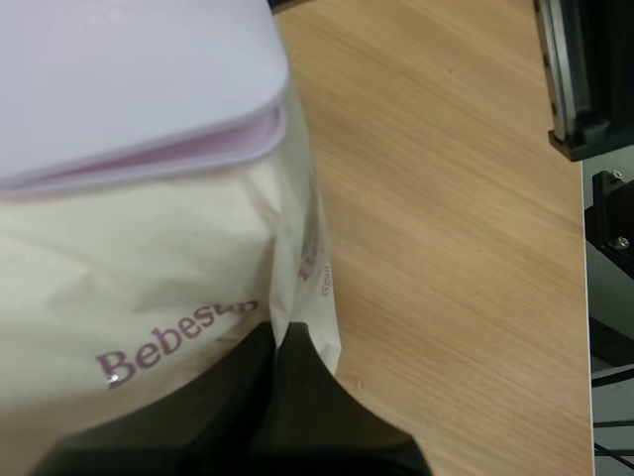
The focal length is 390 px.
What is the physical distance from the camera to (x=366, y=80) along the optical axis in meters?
0.25

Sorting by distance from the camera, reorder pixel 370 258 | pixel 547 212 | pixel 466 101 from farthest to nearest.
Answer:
1. pixel 466 101
2. pixel 547 212
3. pixel 370 258

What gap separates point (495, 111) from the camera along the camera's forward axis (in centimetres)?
28.9

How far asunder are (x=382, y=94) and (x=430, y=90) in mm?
44

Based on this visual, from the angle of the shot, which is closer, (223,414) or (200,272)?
(223,414)

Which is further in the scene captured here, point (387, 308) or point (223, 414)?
point (387, 308)

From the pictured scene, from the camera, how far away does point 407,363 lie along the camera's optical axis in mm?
168

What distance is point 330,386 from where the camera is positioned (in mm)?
76

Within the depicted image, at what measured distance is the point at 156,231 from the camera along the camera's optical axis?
0.10 m

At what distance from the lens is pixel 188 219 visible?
0.10m

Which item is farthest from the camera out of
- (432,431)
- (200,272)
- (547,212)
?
(547,212)

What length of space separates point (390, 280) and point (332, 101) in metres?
0.12

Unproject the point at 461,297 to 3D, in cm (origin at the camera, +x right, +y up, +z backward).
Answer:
(6.9, -3.1, -19.5)

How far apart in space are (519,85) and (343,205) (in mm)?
228

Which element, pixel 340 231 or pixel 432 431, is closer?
pixel 432 431

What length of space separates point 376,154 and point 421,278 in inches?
3.03

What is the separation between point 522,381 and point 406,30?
0.26 metres

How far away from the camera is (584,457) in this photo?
17.6cm

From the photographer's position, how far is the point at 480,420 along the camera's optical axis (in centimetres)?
16.7

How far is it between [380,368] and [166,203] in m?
0.11

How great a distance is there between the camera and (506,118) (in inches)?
11.41

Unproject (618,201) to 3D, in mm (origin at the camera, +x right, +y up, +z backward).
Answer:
(214, 26, -277)

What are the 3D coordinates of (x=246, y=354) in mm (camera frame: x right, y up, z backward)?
(-19, -29, -94)
